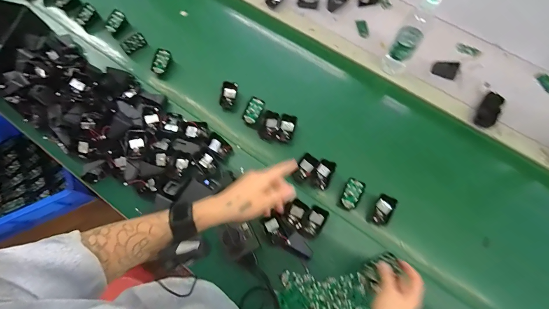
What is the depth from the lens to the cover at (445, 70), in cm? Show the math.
Edge pixels: (430, 70), (459, 70)
Real span parallel to the image plane ≈ 8.0 cm
Span in the image = 459 - 430 = 29 px
Focal length ≈ 280 px
Depth = focal length × real span / span in the image = 280 × 8.0 / 29 = 77.2 cm
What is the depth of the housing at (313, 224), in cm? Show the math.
Edge pixels: (320, 207), (305, 237)
Real span parallel to the image plane ≈ 7.7 cm
Span in the image = √((320 - 305)² + (237 - 207)²) = 34 px
Depth = focal length × real span / span in the image = 280 × 7.7 / 34 = 63.4 cm
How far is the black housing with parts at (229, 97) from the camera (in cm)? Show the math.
Edge pixels: (231, 81), (226, 110)
Real span parallel to the image plane ≈ 7.7 cm
Span in the image = √((231 - 226)² + (110 - 81)²) = 29 px
Depth = focal length × real span / span in the image = 280 × 7.7 / 29 = 74.3 cm
